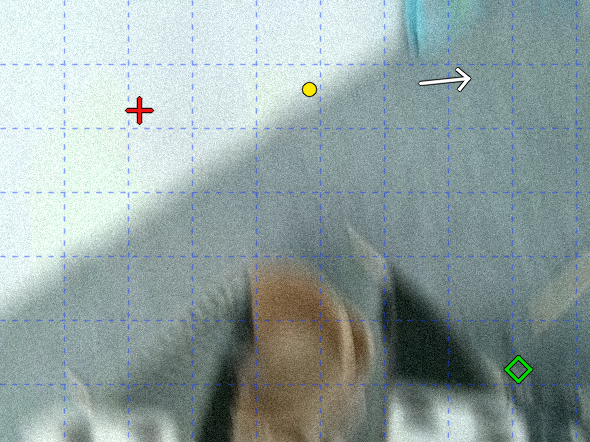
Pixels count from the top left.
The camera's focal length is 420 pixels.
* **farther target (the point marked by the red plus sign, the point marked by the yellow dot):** point marked by the yellow dot
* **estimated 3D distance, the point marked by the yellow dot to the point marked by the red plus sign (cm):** 21
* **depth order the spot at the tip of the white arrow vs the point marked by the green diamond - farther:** spot at the tip of the white arrow
